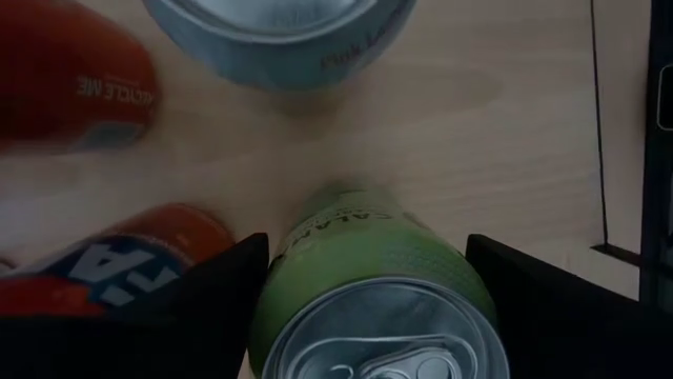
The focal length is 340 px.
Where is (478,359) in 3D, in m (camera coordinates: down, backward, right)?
(0.037, -0.075, 0.031)

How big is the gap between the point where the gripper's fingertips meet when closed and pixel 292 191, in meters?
0.088

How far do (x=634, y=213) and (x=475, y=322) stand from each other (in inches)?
9.84

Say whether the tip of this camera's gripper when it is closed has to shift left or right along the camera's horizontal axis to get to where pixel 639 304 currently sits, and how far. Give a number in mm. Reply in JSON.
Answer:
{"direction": "right", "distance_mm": 47}

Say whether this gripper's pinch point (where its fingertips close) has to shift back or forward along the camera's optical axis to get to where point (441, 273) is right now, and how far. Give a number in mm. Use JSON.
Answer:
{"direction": "back", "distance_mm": 35}

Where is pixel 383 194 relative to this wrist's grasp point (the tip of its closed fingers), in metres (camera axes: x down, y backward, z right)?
(-0.018, -0.081, 0.015)

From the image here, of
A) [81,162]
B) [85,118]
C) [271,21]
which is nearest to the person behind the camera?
[271,21]

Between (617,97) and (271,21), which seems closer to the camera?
(271,21)

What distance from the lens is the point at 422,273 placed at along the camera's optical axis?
0.236ft

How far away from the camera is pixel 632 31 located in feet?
0.720

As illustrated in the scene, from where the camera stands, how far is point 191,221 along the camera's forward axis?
0.161 metres

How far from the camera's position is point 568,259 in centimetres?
20.3

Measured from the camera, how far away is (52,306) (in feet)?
0.250

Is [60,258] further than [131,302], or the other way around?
[60,258]

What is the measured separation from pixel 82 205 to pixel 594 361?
0.726ft

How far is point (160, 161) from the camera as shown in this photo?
0.180m

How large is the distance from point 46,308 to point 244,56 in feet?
0.233

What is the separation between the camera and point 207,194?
185 mm

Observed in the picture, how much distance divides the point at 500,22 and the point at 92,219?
0.243 m

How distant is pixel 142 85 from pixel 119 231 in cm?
7.2

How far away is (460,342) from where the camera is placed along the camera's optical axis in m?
0.074

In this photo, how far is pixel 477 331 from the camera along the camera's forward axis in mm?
74

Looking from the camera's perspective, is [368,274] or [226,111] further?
[226,111]

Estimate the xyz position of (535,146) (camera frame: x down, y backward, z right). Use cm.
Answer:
(-2.6, -19.1, 11.2)

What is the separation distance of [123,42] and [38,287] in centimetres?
11.5

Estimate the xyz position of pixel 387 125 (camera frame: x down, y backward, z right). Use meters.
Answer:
(-0.036, -0.185, 0.026)

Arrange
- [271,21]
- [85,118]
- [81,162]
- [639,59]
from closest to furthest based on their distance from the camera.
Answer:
[271,21] → [85,118] → [81,162] → [639,59]
